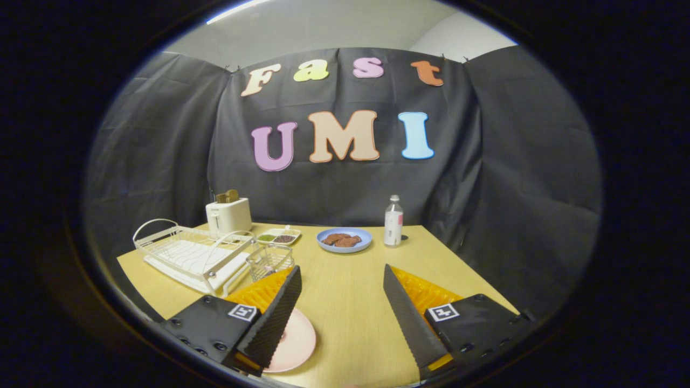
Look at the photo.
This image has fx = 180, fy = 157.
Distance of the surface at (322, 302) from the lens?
11.6 in.
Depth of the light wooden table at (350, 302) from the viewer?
11.7 in.
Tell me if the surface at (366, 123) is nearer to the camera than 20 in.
No.
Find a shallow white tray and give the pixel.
(278, 236)
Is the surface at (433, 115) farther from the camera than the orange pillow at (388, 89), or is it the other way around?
Not in the image.
